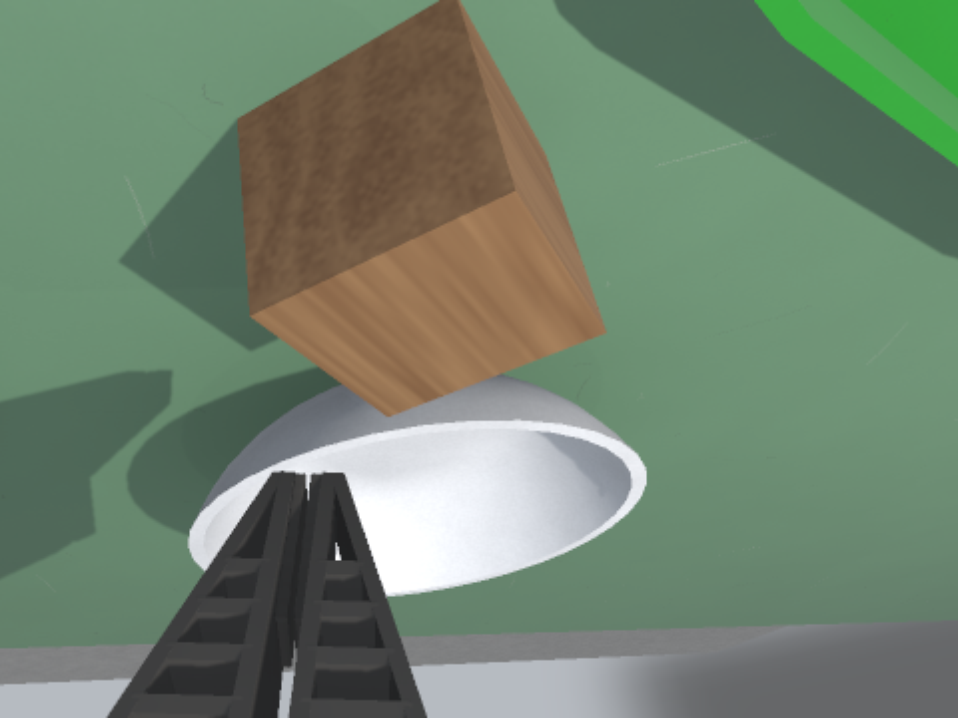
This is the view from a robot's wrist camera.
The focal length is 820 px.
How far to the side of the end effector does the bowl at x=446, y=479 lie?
2.5 cm to the right
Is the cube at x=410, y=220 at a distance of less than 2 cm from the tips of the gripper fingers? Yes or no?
no
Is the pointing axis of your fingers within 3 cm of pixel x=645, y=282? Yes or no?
no
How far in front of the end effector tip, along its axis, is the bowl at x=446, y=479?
approximately 7.1 cm
